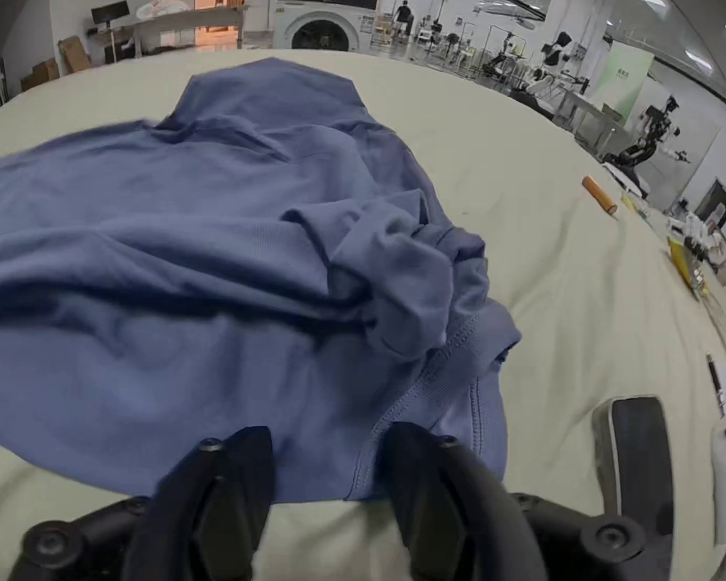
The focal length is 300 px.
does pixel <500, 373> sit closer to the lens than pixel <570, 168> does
yep
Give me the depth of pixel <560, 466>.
roughly 109 mm
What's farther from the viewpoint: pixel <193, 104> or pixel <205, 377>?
pixel <193, 104>
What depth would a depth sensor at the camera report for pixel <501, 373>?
roughly 135 mm
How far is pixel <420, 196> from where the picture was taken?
roughly 237 mm
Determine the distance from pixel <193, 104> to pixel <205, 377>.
roughly 235 mm
